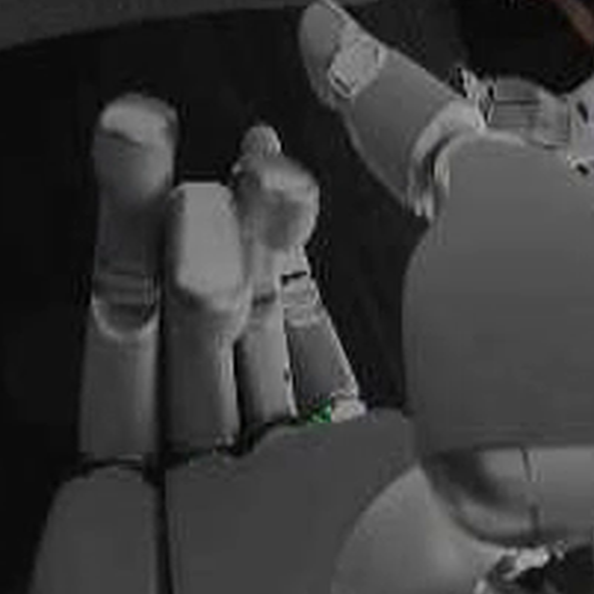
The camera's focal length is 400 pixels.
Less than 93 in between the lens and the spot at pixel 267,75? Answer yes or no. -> Yes
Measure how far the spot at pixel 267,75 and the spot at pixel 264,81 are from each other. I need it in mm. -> 18 mm
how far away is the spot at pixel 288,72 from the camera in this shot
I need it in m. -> 1.010 m
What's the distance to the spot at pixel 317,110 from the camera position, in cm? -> 110.2 cm
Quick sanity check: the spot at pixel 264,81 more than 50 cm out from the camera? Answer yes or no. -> Yes
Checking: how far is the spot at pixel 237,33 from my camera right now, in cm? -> 87.0 cm
